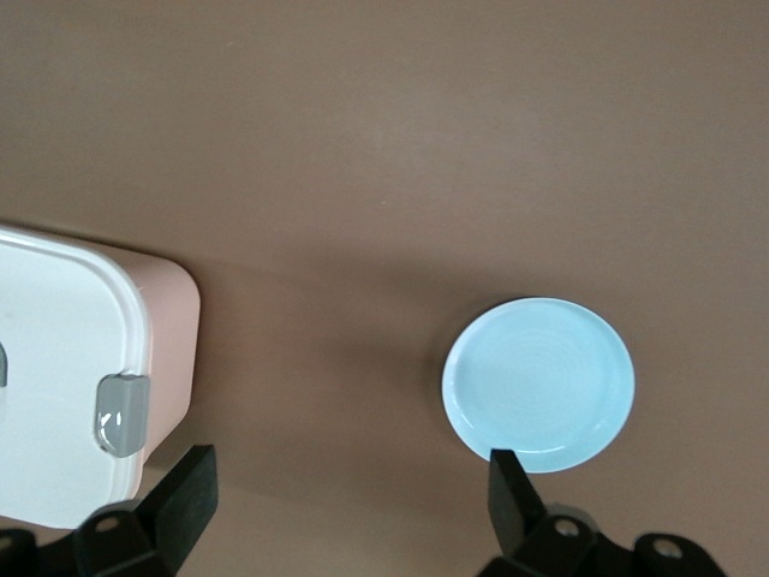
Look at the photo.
closest to end effector among the blue plate at (537, 381) and the box at (60, 372): box
